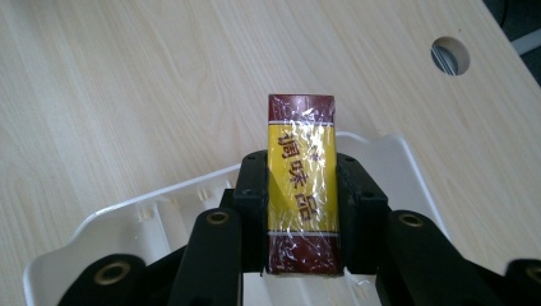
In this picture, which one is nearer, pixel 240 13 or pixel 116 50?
pixel 116 50

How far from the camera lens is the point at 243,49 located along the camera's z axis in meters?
0.286

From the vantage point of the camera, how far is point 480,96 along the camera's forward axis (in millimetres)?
310

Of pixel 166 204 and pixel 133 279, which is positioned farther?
pixel 166 204

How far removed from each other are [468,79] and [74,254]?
0.406 m

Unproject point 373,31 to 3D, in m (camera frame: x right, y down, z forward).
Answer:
(0.116, -0.136, 0.309)

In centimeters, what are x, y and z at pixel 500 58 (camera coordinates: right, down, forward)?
(27.2, -11.2, 32.4)

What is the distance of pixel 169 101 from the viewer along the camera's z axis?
264 mm

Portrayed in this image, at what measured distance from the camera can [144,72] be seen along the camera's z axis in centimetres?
26.7

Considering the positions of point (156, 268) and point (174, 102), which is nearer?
point (156, 268)

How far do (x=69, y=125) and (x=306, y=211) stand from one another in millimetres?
254

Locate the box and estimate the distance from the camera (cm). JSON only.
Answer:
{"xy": [303, 185], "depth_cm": 9.0}

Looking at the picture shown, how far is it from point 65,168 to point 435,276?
282mm

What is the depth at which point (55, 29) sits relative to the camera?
26.4cm

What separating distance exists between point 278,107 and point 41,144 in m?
0.250

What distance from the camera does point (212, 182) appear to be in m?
0.226

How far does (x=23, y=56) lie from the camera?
0.837ft

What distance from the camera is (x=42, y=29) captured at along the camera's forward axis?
0.263 metres
